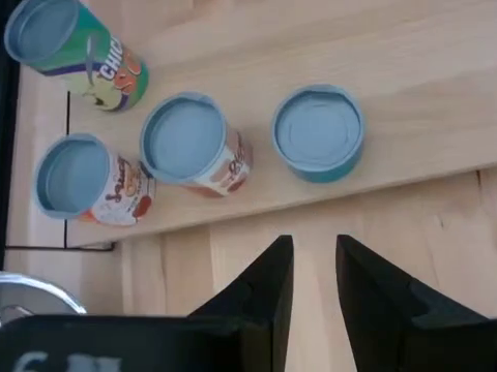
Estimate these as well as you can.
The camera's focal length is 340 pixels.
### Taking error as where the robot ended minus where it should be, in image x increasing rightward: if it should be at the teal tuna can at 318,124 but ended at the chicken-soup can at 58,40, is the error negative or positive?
negative

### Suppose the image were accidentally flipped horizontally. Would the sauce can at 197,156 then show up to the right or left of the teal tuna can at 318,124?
right

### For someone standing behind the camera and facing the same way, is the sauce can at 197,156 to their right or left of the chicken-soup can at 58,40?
right

